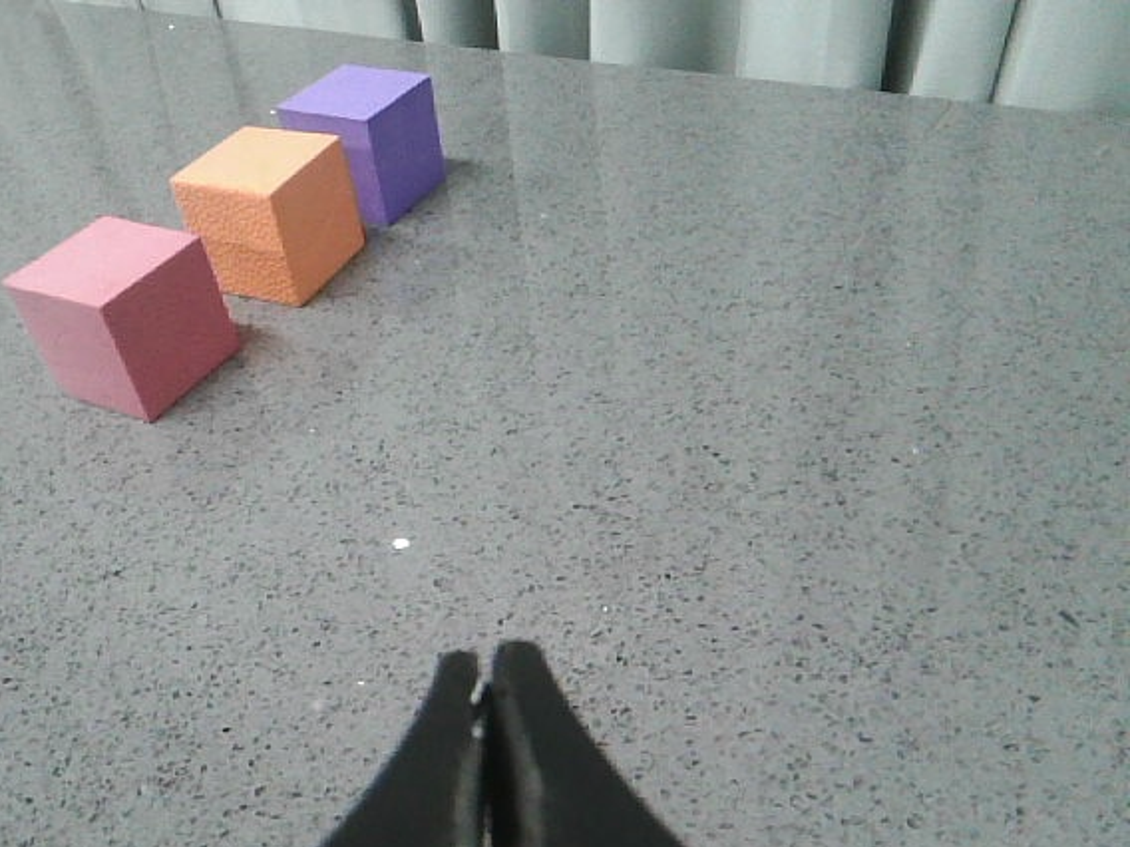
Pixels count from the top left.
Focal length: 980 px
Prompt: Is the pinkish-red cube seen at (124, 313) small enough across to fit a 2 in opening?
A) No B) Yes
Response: A) No

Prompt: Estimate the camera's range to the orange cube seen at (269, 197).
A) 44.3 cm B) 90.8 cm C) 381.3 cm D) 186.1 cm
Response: A) 44.3 cm

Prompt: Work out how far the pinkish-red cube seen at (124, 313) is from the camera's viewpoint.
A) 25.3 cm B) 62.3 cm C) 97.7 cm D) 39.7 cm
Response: D) 39.7 cm

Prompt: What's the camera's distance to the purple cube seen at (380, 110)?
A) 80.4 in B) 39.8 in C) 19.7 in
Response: C) 19.7 in

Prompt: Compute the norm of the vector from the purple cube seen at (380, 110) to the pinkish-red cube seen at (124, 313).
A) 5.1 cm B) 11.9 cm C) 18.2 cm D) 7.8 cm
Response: C) 18.2 cm

